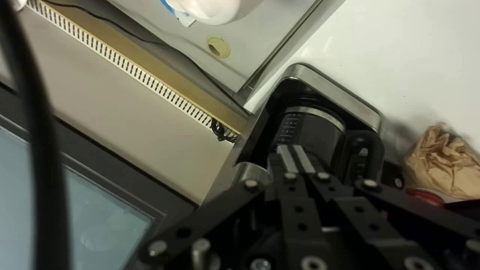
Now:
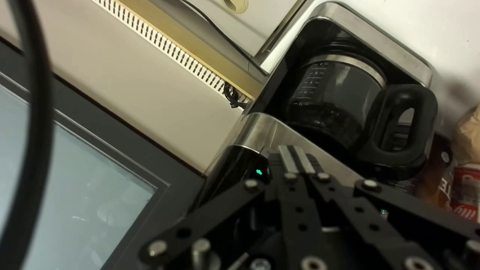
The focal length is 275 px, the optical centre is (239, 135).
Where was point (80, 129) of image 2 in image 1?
[81, 167]
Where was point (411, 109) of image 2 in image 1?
[366, 149]
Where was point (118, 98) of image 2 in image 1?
[115, 137]
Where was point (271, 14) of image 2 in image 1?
[250, 59]
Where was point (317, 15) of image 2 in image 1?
[289, 76]
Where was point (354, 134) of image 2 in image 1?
hidden
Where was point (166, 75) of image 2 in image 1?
[158, 113]
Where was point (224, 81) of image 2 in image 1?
[211, 118]
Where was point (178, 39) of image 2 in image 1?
[168, 81]
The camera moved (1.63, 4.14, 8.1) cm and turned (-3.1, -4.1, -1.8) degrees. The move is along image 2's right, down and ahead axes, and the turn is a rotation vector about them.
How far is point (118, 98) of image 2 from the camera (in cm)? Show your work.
Same point in image 1: (115, 137)
Lens distortion: small
Corrected for the turn = (115, 137) rotated by (3.1, 4.1, 1.8) degrees = (138, 119)
Parallax in y = 119 - 98 = 21 px
Pixels from centre = 119 - 135 = -16 px
Depth = (focal length * move down - pixels from centre * move ahead) / parallax = (275 * 4.14 - (-16) * 8.1) / 21 = (1138.5 - (-129.6)) / 21 = 1268.1 / 21 = 60.4 cm
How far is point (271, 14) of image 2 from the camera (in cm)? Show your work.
Same point in image 1: (250, 59)
Lens distortion: small
Corrected for the turn = (250, 59) rotated by (3.1, 4.1, 1.8) degrees = (273, 43)
Parallax in y = 43 - 14 = 29 px
Pixels from centre = 43 - 135 = -92 px
Depth = (focal length * move down - pixels from centre * move ahead) / parallax = (275 * 4.14 - (-92) * 8.1) / 29 = (1138.5 - (-745.2)) / 29 = 1883.7 / 29 = 65.0 cm
